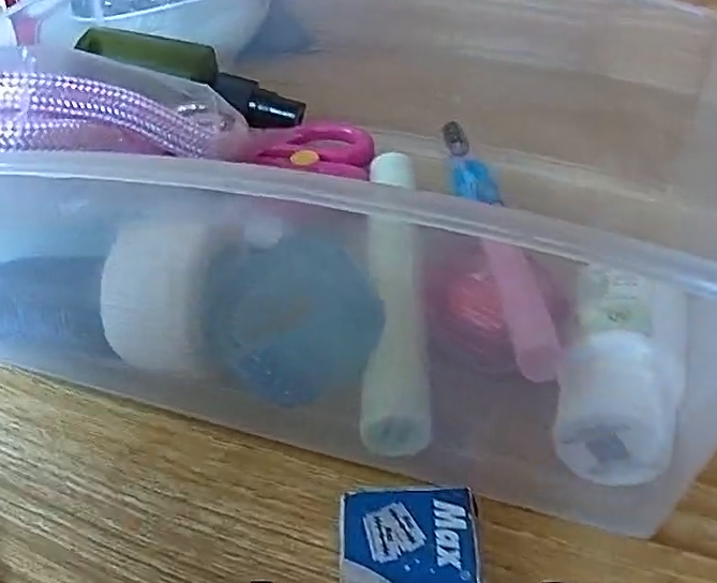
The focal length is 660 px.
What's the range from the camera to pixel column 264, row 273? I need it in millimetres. 111 millimetres
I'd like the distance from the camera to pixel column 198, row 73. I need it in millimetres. 240 millimetres
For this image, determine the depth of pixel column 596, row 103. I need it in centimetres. 21.9 centimetres
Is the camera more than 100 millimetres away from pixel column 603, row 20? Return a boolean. true
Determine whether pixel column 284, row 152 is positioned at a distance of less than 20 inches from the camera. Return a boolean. true
